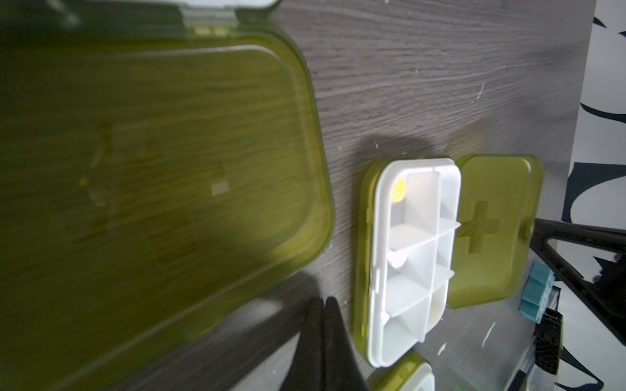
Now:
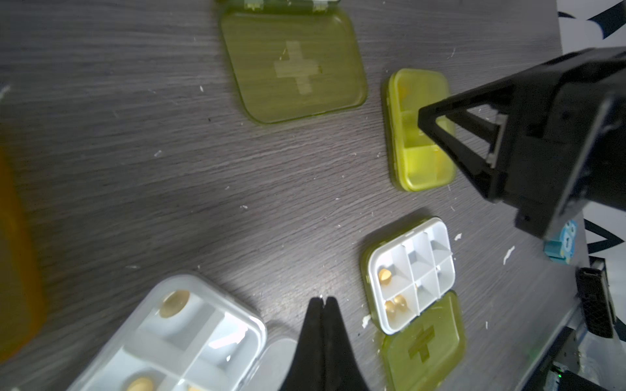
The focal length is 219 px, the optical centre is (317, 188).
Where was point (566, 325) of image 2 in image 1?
[521, 366]
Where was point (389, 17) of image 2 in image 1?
[398, 26]
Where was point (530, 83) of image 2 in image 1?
moved
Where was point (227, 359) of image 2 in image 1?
out of view
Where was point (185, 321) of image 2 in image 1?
out of view
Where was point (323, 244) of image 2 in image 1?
out of view
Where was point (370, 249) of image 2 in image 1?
out of view
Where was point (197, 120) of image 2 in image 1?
out of view
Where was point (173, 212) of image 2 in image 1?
out of view
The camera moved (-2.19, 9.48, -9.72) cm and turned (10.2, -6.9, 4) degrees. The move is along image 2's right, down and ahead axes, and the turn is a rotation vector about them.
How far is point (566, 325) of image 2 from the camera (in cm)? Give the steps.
Match in image 1: (521, 366)
Lens distortion: small, but non-square pixels can throw off triangulation
Estimated depth ≈ 36.5 cm
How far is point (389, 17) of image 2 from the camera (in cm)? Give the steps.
Match in image 1: (398, 26)
Lens distortion: small, but non-square pixels can throw off triangulation
Estimated depth ≈ 20.2 cm
